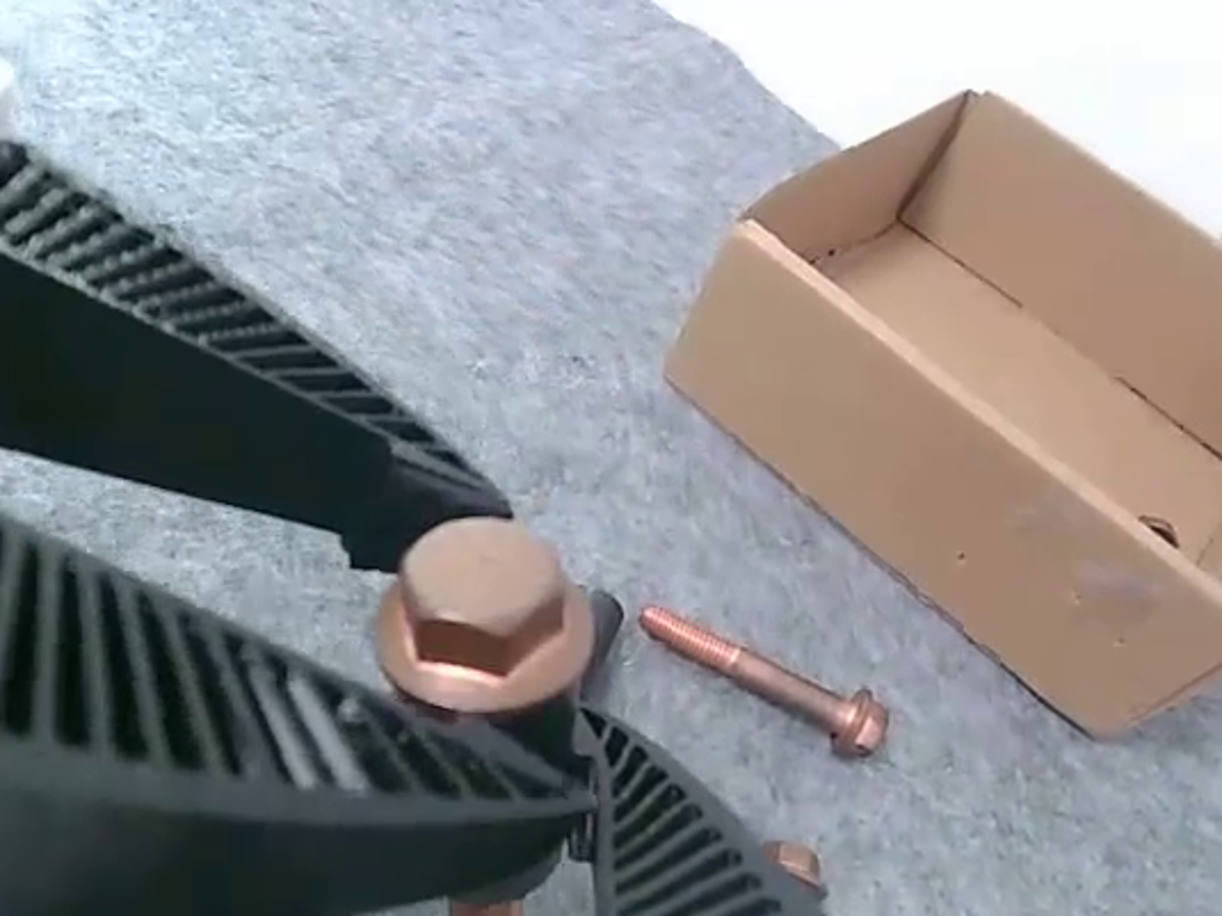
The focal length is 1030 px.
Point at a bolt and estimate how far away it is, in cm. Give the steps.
Position in the image: (857, 718)
Edges: (690, 621), (882, 740)
Apparent span = √((882 − 690)² + (740 − 621)²) = 226 px
Real span ≈ 6.2 cm
Distance from the camera = focal length × real span ÷ apparent span = 1030 × 6.2 ÷ 226 = 28.3 cm
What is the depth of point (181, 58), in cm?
39.7
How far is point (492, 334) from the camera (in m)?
0.356
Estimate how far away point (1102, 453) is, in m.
0.410
